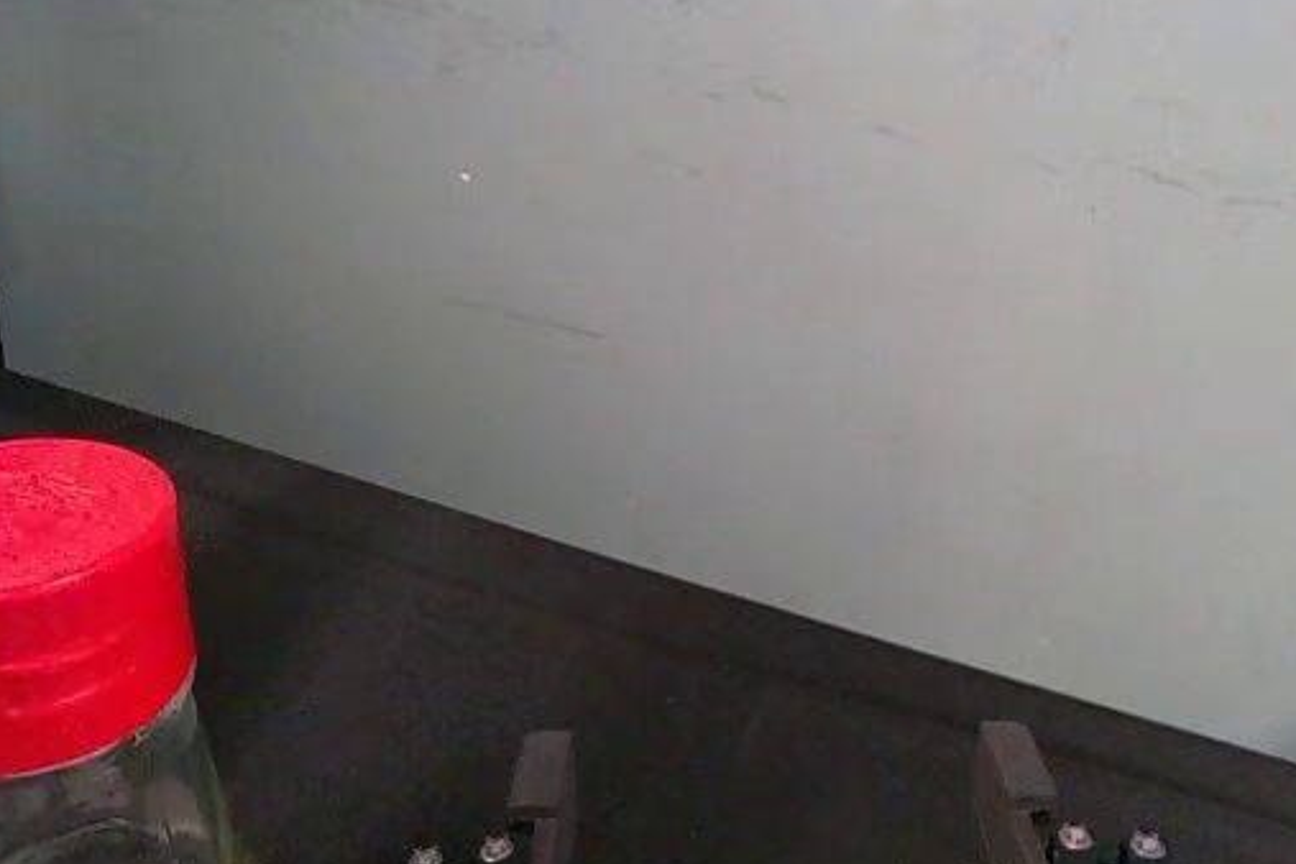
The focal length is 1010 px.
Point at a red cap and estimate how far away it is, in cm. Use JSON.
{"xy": [39, 617], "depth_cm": 8.9}
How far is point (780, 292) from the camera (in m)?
0.645
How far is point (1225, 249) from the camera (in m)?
0.566
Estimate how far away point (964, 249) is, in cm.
60.4
